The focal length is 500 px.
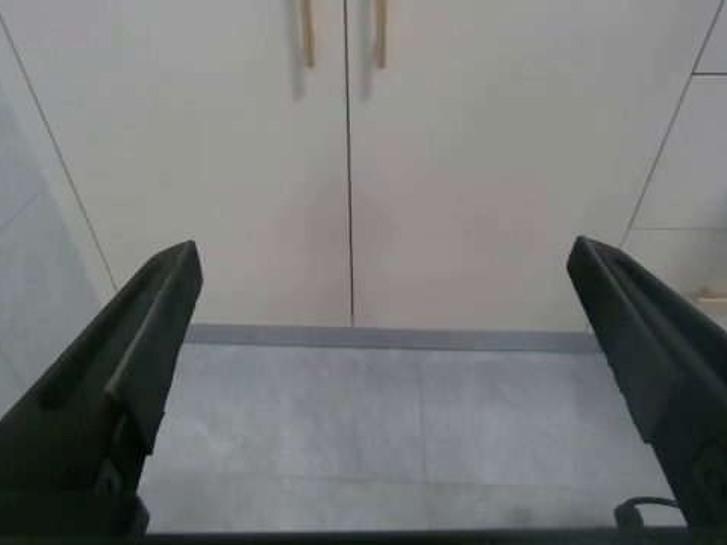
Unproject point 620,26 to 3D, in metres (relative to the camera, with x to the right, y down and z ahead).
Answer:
(0.293, -0.281, 0.564)

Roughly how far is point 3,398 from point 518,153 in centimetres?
76.3

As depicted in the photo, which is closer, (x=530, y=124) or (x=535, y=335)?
(x=530, y=124)

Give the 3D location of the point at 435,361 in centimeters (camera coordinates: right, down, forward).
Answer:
(14.2, 17.5, 97.4)

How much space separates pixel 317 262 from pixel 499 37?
0.421 meters

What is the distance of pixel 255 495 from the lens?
78.9cm

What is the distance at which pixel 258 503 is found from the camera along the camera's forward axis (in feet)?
2.562

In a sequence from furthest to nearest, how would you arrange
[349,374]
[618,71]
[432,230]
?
[349,374] → [432,230] → [618,71]

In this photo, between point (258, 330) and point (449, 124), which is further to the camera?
point (258, 330)

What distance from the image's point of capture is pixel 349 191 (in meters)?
0.718

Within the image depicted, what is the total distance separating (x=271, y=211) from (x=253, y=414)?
393 mm

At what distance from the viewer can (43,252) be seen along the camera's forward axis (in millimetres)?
702

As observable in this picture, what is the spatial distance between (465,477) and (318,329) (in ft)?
1.233

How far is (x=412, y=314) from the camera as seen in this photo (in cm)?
89.0

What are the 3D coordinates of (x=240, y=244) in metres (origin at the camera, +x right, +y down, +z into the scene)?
(-0.198, -0.045, 0.787)

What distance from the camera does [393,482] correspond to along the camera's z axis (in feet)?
2.631

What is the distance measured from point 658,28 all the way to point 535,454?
64.8cm

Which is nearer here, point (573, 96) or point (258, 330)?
point (573, 96)

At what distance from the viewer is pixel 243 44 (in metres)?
0.584

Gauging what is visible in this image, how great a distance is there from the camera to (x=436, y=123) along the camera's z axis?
2.115 ft

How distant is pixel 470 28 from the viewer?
1.861 ft

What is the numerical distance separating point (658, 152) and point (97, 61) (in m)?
0.736

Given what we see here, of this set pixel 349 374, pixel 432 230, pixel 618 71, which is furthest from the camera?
pixel 349 374
